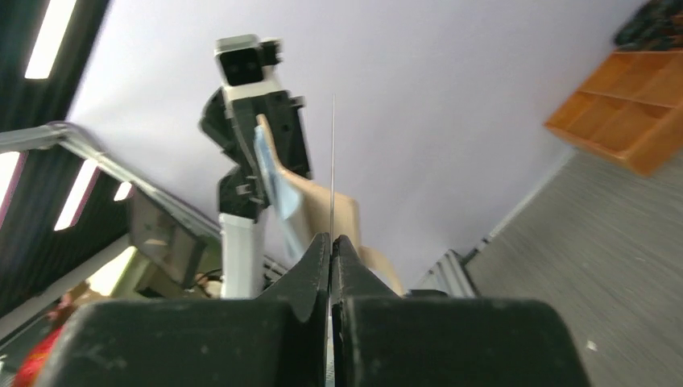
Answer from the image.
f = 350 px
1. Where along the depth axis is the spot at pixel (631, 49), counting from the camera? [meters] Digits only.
0.617
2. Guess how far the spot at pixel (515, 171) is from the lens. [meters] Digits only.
0.773
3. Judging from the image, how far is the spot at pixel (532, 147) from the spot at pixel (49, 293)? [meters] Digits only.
4.666
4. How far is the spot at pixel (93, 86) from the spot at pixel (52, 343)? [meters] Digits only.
3.469
